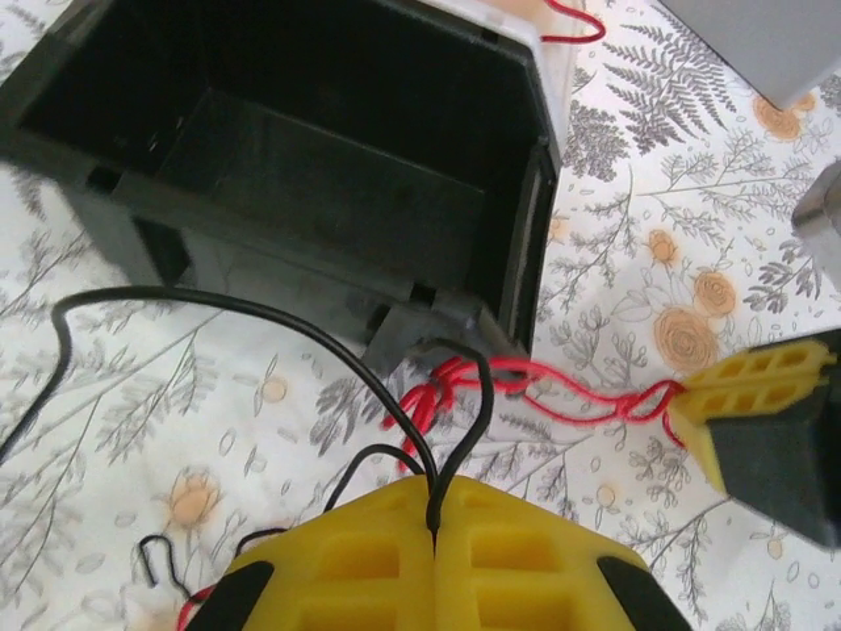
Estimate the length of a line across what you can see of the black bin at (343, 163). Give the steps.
Real size ≈ 18.2 cm
Opposite edges: (61, 186), (555, 186)
Size in the image = 555 − 61 = 494 px
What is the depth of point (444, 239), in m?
0.245
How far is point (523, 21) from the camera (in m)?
0.197
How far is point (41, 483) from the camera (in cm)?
17.0
